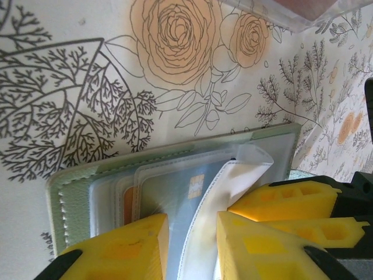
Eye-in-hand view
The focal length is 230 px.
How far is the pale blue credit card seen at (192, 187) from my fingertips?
Around 1.9 cm.

